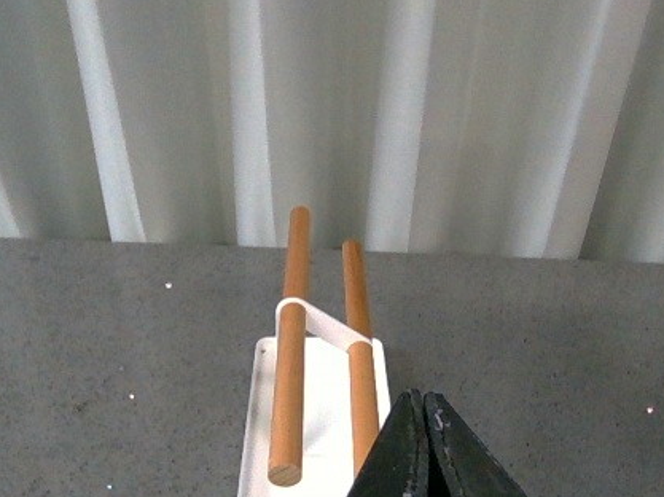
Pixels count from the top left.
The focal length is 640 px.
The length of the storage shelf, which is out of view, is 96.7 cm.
I want to know how far the point at column 309, row 163 is from the camera. Use centimetres. Just the number. -> 66.8
Which one is closer to the lens, the point at column 440, row 440 or the pleated pale curtain at pixel column 355, row 50, in this image? -> point at column 440, row 440
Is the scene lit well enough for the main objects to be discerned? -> Yes, the lighting is sufficient for the main objects to be discerned clearly.
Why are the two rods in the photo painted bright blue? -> The two rods are not blue; they are an orange-brown colour.
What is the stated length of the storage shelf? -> 96.7 cm
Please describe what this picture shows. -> Two orange-brown rods joined by a white band rest on a flat white object on a dark grey speckled surface, with a pale curtain behind and a black gripper at the lower edge.
